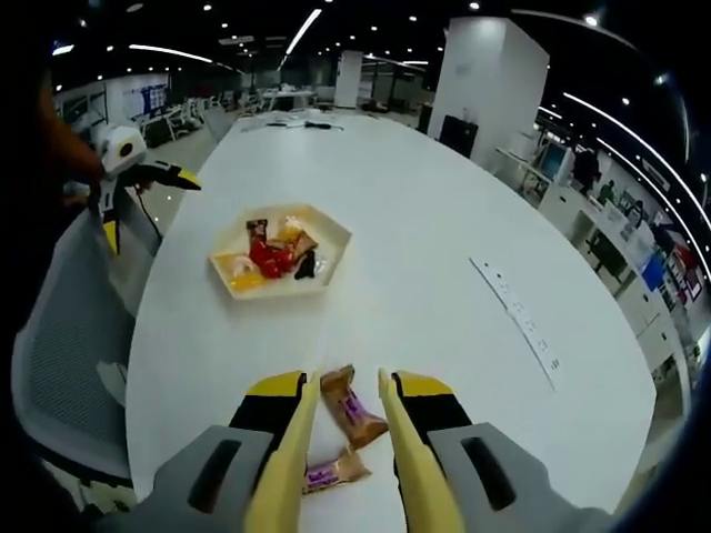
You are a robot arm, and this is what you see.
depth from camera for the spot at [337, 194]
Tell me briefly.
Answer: Looks like 516 mm.
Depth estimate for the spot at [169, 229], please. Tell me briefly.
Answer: Its depth is about 377 mm.
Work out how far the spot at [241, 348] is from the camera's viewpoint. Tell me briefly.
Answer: I'd say 244 mm.
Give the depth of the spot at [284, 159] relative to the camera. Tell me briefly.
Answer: Close to 664 mm.
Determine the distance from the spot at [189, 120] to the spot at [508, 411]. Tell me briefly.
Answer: About 6752 mm apart.
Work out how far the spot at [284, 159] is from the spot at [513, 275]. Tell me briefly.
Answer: Roughly 705 mm.
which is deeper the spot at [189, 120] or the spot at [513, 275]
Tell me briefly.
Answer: The spot at [189, 120] is deeper.
